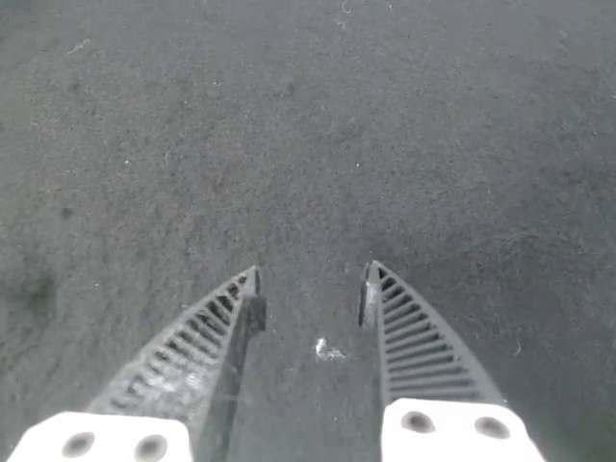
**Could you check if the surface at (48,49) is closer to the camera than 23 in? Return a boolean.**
True

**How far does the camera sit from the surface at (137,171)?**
The distance between the lens and the surface at (137,171) is 23.3 cm.

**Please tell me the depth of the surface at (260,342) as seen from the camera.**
Measured from the camera, the surface at (260,342) is 18.8 cm away.

